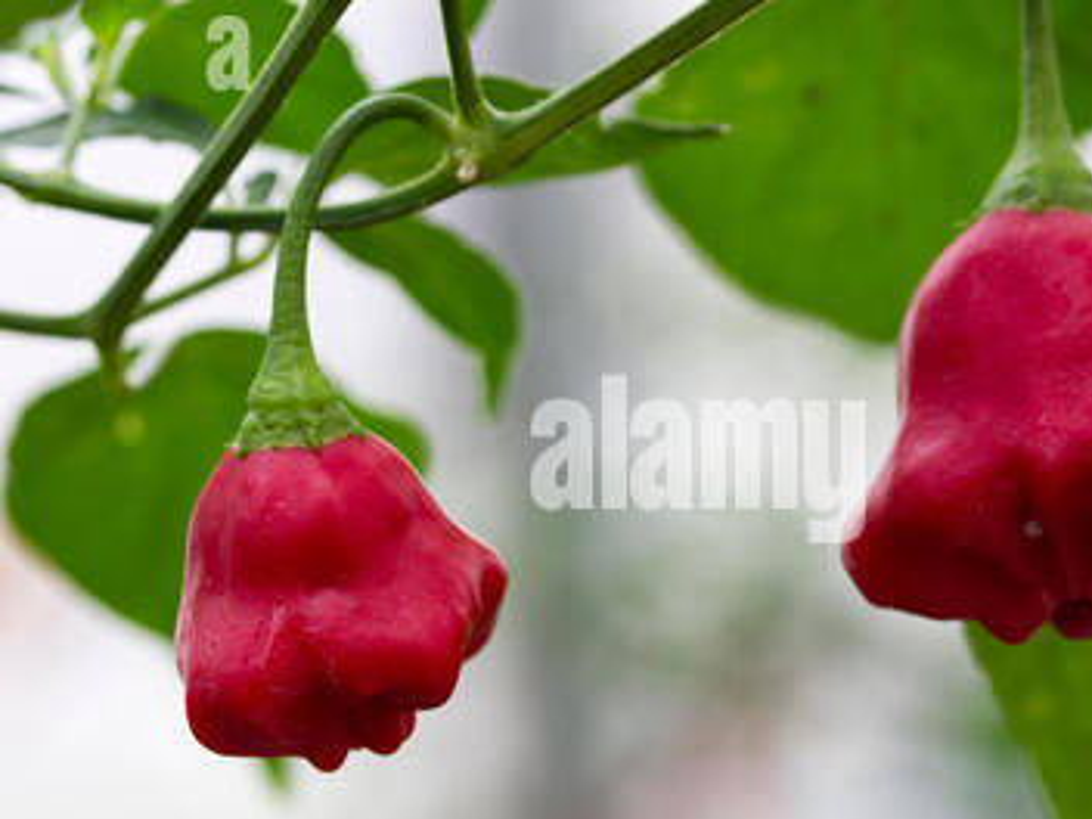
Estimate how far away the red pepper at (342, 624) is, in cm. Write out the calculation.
Edges: (338, 438), (336, 769)
Actual size ≈ 3.1 cm
Size in the image = √((338 − 336)² + (769 − 438)²) = 331 px
Focal length ≈ 4430 px
Depth = focal length × actual size / size in the image = 4430 × 3.1 / 331 = 41.5 cm
